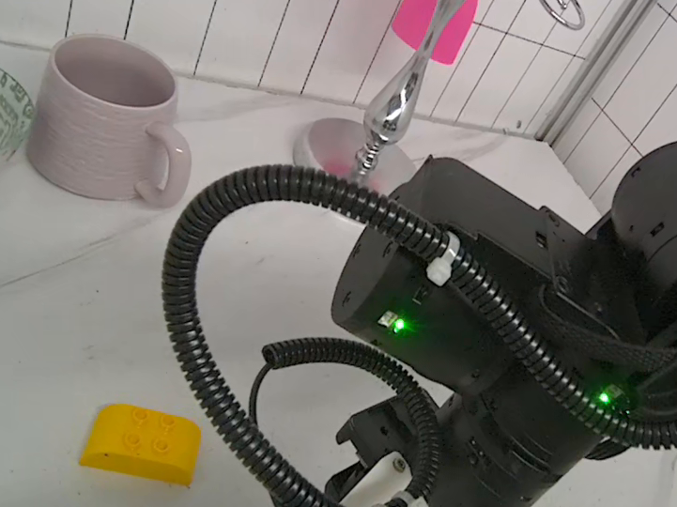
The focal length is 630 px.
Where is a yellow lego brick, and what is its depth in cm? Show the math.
Location: (144, 441)
Opposite edges: (91, 432), (197, 453)
Span in the image = sqrt((197 - 91)**2 + (453 - 432)**2) = 108 px
True span ~ 6.1 cm
Depth = focal length * true span / span in the image = 630 * 6.1 / 108 = 35.6 cm
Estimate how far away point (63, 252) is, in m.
0.455
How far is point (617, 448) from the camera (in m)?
0.258
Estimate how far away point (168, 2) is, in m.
0.643
